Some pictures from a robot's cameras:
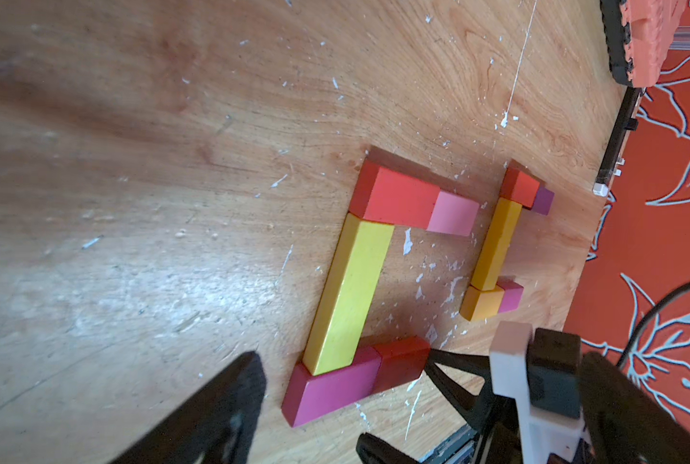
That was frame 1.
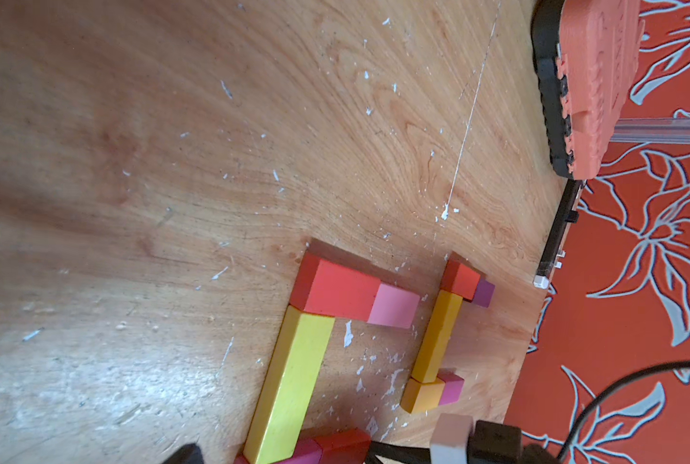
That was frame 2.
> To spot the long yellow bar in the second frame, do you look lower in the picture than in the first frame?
yes
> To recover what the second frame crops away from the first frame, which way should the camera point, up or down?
down
